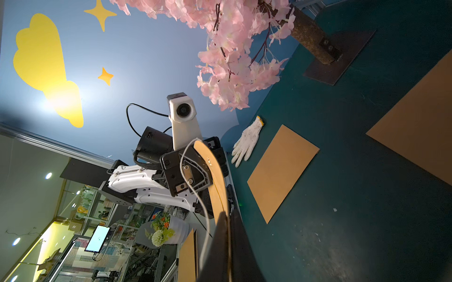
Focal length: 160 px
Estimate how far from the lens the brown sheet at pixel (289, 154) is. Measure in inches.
18.4 in

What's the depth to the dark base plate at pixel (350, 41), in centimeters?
43.3 cm

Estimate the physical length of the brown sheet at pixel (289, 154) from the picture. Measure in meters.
0.234 m

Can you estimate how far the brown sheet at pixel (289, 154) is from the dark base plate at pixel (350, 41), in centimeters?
33.1 cm

